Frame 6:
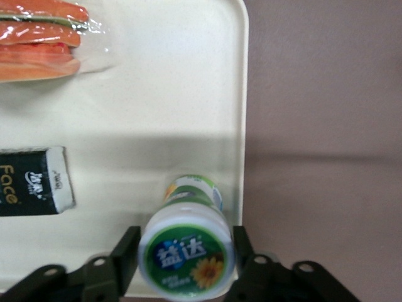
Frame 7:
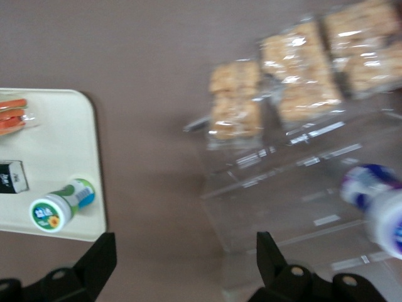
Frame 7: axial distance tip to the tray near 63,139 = 0.248 m.
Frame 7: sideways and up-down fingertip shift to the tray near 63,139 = Left 0.224 m; up 0.042 m.
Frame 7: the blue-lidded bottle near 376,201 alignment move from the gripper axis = Right 0.150 m; up 0.007 m.
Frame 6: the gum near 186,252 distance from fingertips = 0.028 m.
